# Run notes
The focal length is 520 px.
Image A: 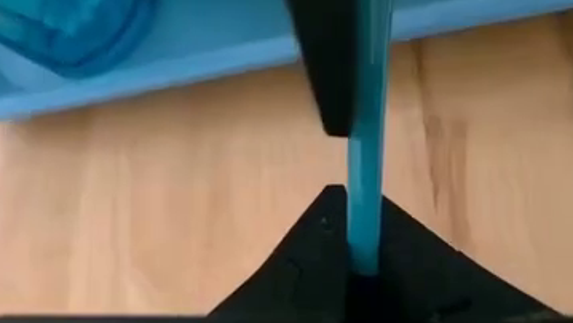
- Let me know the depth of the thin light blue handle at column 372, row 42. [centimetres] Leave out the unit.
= 6.7
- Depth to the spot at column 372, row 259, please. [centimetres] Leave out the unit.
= 8.3
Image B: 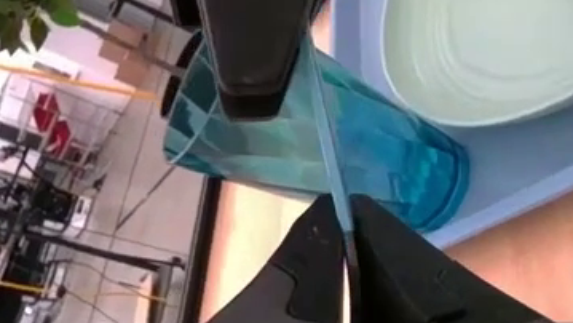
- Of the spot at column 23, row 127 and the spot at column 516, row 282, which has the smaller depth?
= spot at column 516, row 282
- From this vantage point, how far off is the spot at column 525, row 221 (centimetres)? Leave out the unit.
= 25.7
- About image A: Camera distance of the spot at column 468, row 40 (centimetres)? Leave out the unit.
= 17.9
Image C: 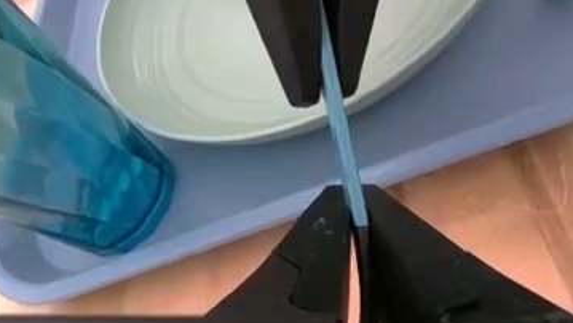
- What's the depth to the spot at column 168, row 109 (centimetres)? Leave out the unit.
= 27.2
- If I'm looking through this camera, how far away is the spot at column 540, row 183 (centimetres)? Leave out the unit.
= 19.4
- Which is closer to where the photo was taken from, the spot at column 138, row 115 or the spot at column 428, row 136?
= spot at column 428, row 136
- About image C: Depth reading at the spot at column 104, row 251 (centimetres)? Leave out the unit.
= 26.3
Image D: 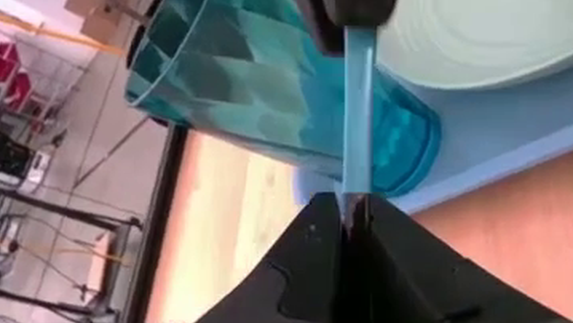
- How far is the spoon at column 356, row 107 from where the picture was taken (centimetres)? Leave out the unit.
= 9.6
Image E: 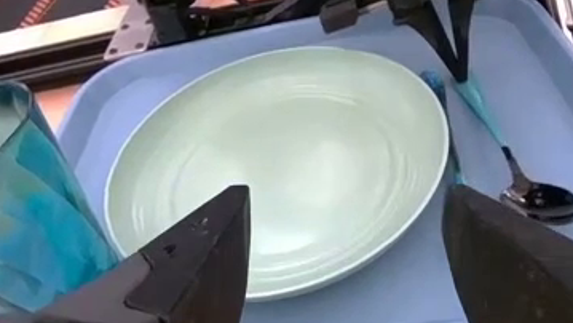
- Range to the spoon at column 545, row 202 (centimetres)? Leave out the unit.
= 31.6
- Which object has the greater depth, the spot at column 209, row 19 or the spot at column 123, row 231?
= spot at column 209, row 19
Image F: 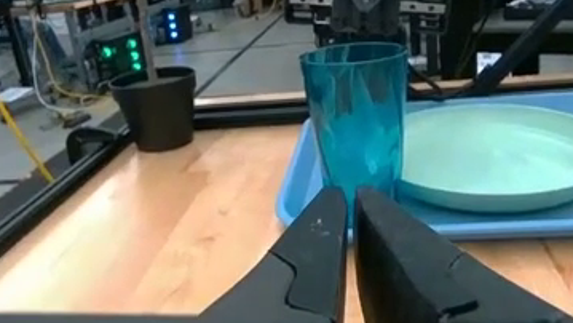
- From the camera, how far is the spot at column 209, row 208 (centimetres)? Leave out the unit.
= 55.5
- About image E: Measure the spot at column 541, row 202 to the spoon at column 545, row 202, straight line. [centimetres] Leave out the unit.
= 0.2
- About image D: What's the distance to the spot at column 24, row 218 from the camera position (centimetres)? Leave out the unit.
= 387.1
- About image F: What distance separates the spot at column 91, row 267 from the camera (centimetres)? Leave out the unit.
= 47.0
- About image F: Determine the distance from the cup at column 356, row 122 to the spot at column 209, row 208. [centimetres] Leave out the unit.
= 21.4
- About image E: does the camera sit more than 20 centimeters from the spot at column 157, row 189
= yes
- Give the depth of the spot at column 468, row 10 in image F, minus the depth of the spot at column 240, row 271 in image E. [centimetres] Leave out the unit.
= 91.1
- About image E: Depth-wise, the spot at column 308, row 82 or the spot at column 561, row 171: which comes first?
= spot at column 561, row 171
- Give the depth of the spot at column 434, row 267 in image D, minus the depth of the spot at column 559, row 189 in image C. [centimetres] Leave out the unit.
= -12.0
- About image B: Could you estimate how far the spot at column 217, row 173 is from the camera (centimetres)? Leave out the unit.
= 25.3
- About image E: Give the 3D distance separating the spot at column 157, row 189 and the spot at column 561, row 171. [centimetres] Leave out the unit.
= 28.5
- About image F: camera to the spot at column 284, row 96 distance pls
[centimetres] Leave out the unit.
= 86.5
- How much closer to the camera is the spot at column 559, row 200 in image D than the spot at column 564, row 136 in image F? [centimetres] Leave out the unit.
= 33.2
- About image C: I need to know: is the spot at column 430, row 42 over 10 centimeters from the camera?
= yes
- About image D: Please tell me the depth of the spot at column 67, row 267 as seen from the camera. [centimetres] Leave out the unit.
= 344.4
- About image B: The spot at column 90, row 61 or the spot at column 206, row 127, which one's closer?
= spot at column 206, row 127
